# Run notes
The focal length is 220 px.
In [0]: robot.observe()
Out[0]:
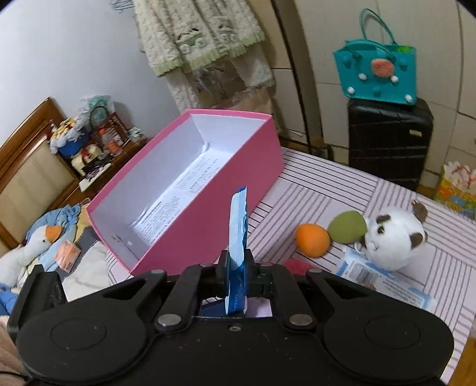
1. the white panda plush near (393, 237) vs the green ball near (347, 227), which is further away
the green ball
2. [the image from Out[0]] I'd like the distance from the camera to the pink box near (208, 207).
Depth: 26.9 centimeters.
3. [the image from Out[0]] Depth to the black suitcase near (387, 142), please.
69.5 centimeters from the camera.
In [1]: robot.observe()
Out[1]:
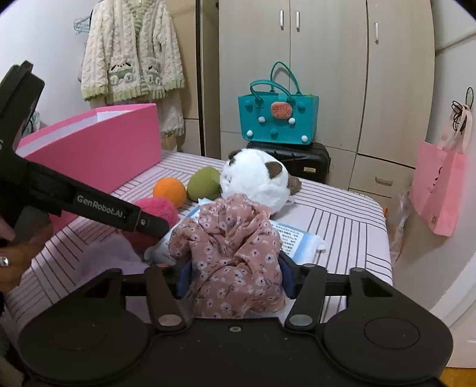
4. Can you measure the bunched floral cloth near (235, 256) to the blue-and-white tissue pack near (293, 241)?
My estimate is 8.1 centimeters.
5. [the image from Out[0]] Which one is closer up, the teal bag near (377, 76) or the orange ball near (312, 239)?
Going with the orange ball.
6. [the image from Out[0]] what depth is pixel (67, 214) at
93.2 centimeters from the camera.
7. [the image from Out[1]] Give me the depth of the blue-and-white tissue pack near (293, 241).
I'd estimate 18.9 centimeters.
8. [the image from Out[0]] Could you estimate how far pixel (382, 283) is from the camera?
Around 19.4 centimeters.
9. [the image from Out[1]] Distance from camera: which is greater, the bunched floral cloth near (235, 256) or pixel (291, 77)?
Pixel (291, 77) is deeper.
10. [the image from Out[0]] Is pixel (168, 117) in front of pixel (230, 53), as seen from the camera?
nope
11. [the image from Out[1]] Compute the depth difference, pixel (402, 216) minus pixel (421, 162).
Roughly 19.5 centimeters.
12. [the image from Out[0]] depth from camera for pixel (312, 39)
77.0 centimeters, roughly.
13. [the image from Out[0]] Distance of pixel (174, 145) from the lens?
Estimated at 44.0 centimeters.
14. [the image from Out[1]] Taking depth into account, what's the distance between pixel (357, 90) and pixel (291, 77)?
They're about 30.2 centimeters apart.
